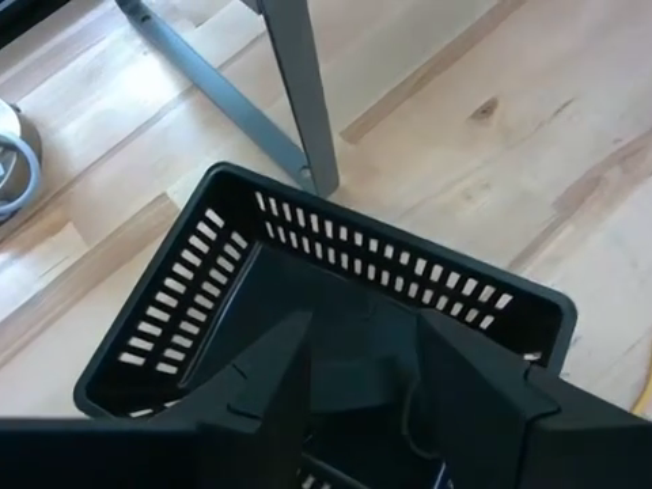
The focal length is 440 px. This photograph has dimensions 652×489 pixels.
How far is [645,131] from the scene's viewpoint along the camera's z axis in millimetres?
226

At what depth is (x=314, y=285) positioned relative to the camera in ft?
0.717

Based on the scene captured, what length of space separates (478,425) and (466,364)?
1.0 centimetres

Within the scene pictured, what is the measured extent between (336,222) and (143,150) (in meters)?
0.151

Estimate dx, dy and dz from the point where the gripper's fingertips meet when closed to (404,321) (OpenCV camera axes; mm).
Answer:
(26, 16, 98)

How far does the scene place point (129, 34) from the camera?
0.983 ft

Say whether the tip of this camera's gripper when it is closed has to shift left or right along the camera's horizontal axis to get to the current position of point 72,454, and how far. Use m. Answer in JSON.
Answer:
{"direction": "left", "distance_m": 0.031}

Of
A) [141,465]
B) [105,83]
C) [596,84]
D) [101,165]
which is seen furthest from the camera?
[105,83]

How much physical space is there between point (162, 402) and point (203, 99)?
17.8cm

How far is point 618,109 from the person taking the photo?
0.762 feet

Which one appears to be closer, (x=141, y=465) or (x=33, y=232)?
(x=141, y=465)

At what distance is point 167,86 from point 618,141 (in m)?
0.262

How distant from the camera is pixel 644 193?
21.5 cm

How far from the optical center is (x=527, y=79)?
246 mm

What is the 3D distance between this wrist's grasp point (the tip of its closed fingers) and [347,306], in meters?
0.104

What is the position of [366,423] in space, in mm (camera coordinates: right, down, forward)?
(18, 79, 192)

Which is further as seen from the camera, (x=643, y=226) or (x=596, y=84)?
(x=596, y=84)

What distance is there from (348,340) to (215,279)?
70 millimetres

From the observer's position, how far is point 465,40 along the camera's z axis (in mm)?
261

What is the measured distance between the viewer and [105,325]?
0.230 meters

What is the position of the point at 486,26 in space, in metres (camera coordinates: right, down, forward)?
(0.096, -0.130, 0.262)

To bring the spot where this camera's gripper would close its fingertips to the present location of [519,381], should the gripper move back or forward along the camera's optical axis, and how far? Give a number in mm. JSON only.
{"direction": "back", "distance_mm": 41}

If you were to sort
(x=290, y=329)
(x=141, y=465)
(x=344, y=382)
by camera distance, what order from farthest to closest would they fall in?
(x=344, y=382)
(x=290, y=329)
(x=141, y=465)

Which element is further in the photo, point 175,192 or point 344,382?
point 175,192

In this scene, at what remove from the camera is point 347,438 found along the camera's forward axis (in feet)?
0.629

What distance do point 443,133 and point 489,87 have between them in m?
0.040

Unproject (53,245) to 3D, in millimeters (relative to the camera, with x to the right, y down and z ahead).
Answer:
(-156, 0, 251)
